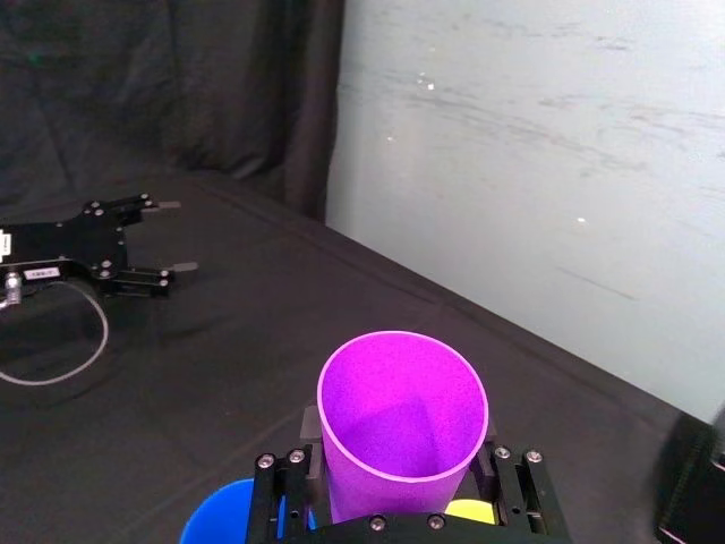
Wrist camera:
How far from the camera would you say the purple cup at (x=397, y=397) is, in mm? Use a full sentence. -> Seen from the camera, the purple cup at (x=397, y=397) lies at a depth of 185 mm.
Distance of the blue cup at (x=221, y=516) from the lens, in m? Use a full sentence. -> Seen from the camera, the blue cup at (x=221, y=516) lies at a depth of 0.235 m.
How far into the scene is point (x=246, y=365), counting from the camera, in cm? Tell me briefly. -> The z-distance from the camera to point (x=246, y=365) is 42.7 cm.
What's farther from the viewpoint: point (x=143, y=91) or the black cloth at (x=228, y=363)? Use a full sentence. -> Between point (x=143, y=91) and the black cloth at (x=228, y=363), the object deeper in the scene is point (x=143, y=91).
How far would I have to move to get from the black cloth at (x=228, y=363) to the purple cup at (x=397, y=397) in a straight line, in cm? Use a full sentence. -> The real-world distance between the black cloth at (x=228, y=363) and the purple cup at (x=397, y=397) is approximately 28.6 cm.
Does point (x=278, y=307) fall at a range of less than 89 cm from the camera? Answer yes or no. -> Yes
